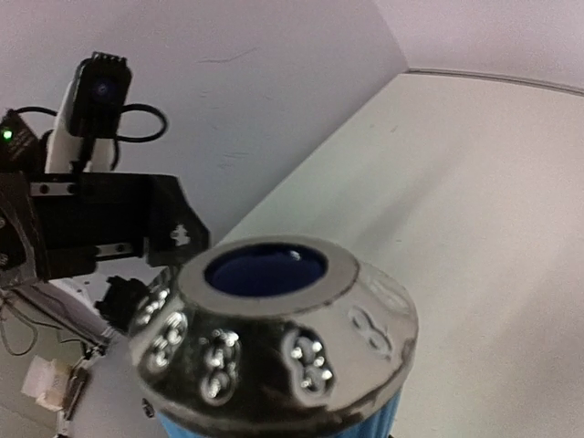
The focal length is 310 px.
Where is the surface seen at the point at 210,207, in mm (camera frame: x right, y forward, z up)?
(-161, 662, 26)

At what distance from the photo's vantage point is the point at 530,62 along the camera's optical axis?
40.1 centimetres

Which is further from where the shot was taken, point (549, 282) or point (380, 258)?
point (380, 258)

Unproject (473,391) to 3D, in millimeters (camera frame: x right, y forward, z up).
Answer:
(169, 219, -154)

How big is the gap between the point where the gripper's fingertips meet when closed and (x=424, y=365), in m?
0.237

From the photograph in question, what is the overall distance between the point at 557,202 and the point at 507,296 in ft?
0.437

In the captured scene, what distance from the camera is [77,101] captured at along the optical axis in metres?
0.153

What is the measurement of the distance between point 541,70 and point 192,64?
659mm

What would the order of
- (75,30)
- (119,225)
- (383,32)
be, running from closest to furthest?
1. (119,225)
2. (75,30)
3. (383,32)

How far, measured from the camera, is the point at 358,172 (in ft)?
1.756

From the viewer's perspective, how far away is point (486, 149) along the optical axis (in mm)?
383

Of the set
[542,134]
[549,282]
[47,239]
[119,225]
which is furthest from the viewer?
[542,134]

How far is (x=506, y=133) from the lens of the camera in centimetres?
37.3

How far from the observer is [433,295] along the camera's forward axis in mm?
309

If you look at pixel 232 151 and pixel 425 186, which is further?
pixel 232 151

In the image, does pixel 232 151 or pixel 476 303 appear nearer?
pixel 476 303

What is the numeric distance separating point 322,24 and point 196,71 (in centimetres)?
29.7

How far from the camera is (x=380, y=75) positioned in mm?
696

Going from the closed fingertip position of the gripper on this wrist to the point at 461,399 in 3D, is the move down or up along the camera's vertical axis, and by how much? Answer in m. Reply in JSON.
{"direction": "down", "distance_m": 0.111}

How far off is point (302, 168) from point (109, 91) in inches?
20.39

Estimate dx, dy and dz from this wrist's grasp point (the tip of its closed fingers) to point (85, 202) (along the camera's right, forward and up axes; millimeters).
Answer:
(-132, 82, 63)

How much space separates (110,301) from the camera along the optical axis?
0.421 metres

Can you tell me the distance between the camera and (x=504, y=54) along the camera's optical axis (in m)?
0.443

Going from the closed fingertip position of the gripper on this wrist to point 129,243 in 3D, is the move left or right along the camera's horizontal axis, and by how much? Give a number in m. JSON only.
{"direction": "left", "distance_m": 0.115}

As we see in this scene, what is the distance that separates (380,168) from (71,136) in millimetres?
449

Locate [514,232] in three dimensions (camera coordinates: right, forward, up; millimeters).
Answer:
(255, 288, -14)

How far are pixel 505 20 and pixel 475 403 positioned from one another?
1.918ft
